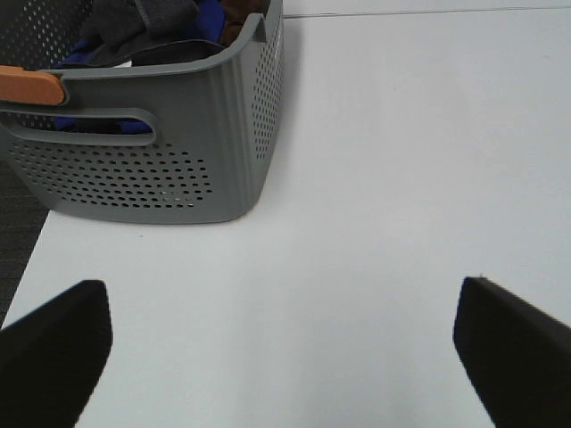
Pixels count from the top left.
For a straight-on approach to the orange handle grip at 28,85, what lateral and vertical repositioning does the gripper need first (millimeters)?
167mm to the left, 36mm up

Let me know the depth of the orange handle grip at 28,85. Report lengths in millimeters.
approx. 296mm

How far away along the pointing direction is the grey perforated basket at 178,152 from the gripper fingertips (millimeters)?
approx. 243mm

